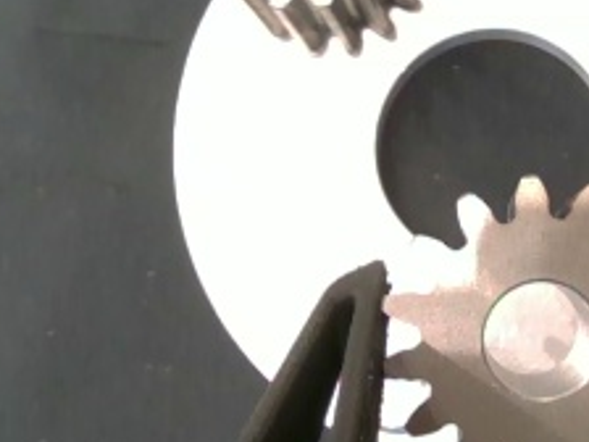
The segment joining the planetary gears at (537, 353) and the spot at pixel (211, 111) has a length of 10.7 cm.
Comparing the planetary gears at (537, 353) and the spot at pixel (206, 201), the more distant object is the spot at pixel (206, 201).
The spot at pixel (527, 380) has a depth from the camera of 10.6 cm.
